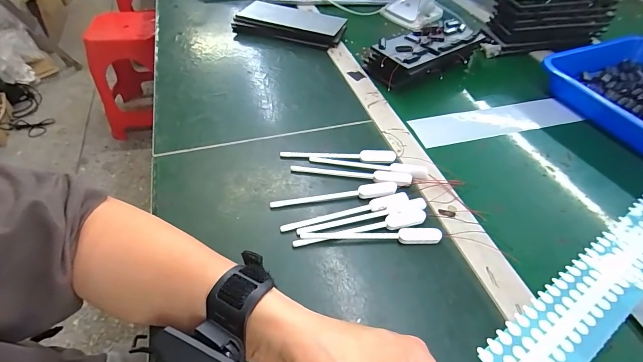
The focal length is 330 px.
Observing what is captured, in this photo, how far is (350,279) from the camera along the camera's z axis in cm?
31.8

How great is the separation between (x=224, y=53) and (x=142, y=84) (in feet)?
4.179

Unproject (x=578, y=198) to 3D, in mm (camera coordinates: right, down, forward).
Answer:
(311, 22, 403)

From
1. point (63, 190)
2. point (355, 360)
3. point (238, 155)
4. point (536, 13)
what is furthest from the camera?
point (536, 13)

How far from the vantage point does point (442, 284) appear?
1.046 ft

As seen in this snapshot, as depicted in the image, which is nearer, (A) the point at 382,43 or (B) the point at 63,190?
(B) the point at 63,190

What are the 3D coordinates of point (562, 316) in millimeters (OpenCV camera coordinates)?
(219, 123, 303)

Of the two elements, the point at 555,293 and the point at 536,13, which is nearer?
the point at 555,293

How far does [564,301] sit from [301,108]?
38.6cm

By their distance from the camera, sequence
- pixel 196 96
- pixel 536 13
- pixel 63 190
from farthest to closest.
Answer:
pixel 536 13
pixel 196 96
pixel 63 190

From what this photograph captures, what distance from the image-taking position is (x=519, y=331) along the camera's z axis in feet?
0.960

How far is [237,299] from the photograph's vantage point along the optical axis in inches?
8.48

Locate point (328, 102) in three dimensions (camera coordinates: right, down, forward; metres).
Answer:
(0.011, -0.120, 0.512)

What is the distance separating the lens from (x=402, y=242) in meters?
0.346

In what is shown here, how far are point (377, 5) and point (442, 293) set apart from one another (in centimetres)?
67.7

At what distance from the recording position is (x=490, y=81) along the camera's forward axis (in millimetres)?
623

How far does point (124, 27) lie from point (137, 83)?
0.381m

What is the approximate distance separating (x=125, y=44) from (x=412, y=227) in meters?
1.354

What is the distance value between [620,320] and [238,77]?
0.557 meters

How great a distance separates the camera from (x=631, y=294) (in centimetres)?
31.8

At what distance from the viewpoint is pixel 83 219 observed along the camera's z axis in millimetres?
271

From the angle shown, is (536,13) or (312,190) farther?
(536,13)

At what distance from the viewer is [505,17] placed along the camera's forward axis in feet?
1.990
